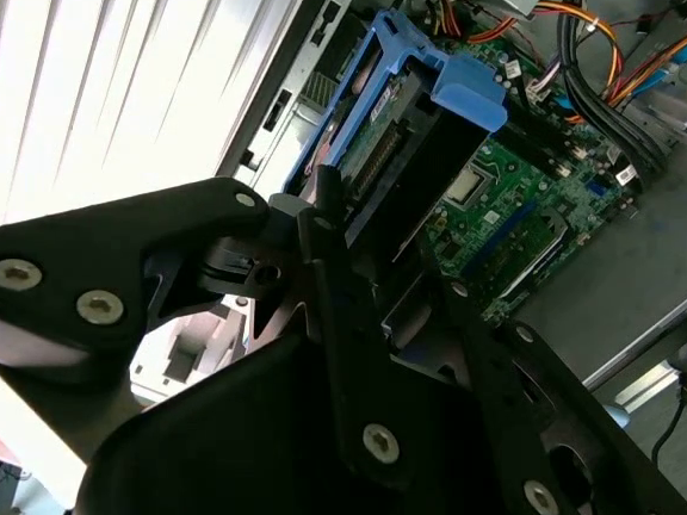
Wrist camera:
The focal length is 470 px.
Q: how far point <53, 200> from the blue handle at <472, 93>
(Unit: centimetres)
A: approx. 51.0 centimetres
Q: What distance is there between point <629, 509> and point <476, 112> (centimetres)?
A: approx. 8.8 centimetres
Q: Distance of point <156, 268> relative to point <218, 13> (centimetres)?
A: approx. 37.8 centimetres
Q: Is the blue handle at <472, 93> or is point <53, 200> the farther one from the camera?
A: point <53, 200>
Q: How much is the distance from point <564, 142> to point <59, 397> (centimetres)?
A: approx. 45.6 centimetres
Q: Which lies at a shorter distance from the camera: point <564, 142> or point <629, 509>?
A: point <629, 509>
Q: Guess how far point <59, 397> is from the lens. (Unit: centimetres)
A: approx. 6.5 centimetres
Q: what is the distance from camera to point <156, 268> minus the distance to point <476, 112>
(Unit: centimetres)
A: approx. -2.7 centimetres
